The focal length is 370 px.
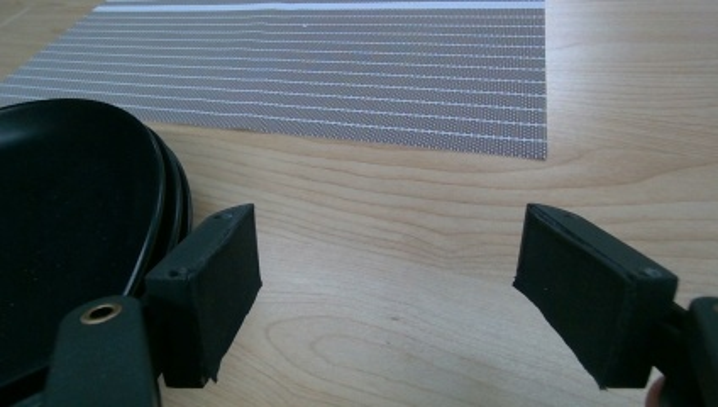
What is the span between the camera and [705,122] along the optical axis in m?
0.187

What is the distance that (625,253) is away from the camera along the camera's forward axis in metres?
0.069

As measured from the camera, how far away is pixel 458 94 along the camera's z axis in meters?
0.228

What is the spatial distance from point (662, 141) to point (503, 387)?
150 millimetres

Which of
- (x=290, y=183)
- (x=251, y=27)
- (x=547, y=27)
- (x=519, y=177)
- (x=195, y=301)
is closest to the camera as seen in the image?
(x=195, y=301)

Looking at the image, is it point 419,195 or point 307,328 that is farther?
point 419,195

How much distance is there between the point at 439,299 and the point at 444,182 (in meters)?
0.063

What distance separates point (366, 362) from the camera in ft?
0.474

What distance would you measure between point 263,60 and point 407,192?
17.3 cm

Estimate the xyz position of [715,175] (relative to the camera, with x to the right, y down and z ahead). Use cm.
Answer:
(16.5, -1.3, 16.9)

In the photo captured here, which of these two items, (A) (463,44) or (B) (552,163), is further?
(A) (463,44)

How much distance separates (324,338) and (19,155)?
197mm

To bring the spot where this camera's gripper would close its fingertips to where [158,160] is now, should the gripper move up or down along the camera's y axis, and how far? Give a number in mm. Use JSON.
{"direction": "up", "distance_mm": 25}

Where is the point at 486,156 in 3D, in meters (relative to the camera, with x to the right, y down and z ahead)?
(0.068, -0.025, 0.196)

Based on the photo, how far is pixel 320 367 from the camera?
0.146 metres

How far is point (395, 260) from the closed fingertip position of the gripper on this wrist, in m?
0.060

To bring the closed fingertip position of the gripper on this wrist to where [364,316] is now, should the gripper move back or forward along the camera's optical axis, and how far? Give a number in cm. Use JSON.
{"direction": "forward", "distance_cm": 4.3}

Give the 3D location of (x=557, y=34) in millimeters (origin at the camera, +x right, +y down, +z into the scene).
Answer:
(136, -114, 248)

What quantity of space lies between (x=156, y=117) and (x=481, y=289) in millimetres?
242

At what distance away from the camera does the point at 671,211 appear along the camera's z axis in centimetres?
16.2

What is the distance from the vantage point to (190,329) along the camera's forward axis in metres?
0.067

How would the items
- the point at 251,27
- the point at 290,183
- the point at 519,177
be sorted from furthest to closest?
1. the point at 251,27
2. the point at 290,183
3. the point at 519,177

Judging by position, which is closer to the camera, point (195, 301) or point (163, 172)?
point (195, 301)

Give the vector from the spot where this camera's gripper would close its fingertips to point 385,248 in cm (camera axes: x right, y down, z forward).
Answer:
(0.4, 1.5, 6.0)

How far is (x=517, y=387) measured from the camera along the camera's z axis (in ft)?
0.431

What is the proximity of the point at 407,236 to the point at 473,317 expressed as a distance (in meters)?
0.047

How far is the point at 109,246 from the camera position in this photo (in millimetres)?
165
